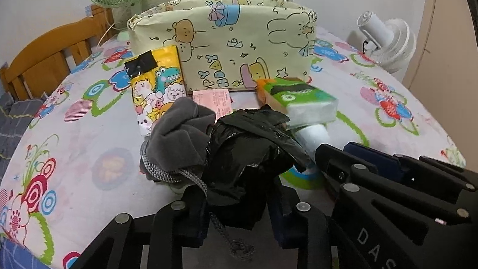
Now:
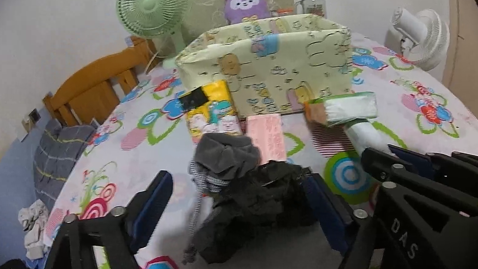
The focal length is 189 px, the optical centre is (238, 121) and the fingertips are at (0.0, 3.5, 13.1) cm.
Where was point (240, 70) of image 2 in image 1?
[194, 38]
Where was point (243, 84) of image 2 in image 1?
[196, 54]
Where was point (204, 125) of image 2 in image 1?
[149, 93]
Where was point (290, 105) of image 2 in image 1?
[243, 81]
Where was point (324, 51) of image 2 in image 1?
[286, 30]
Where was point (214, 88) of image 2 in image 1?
[163, 54]
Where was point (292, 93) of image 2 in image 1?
[246, 69]
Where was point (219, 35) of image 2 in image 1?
[178, 6]
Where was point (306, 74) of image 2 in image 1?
[263, 50]
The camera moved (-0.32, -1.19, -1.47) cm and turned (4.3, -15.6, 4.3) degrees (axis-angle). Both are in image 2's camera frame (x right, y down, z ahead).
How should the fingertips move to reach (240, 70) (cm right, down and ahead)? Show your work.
Same point in image 1: (194, 38)
Lens distortion: too large to triangulate
Estimated depth ~ 19.0 cm
Right of the camera ~ 0.2 cm
Down from the camera ~ -5.3 cm
Offset = (right, down, depth) - fingertips = (0.2, -5.3, 19.0) - (0.0, 3.5, 13.1) = (0.2, -8.8, 5.9) cm
Would closing now pinch that exact spot? no
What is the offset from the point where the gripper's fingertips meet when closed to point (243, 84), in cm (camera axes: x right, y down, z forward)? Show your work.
Same point in image 1: (196, 54)
Lens distortion: too large to triangulate
Estimated depth ~ 20.1 cm
Right of the camera = (x - centre x) * depth / focal length = (243 - 238) * 20.1 / 189 = 0.5 cm
Down from the camera = (y - centre y) * depth / focal length = (84 - 121) * 20.1 / 189 = -3.9 cm
Offset = (right, down, depth) - fingertips = (0.5, -3.9, 20.1) - (0.0, 3.5, 13.1) = (0.5, -7.4, 7.0) cm
Would closing now pinch that exact spot? no
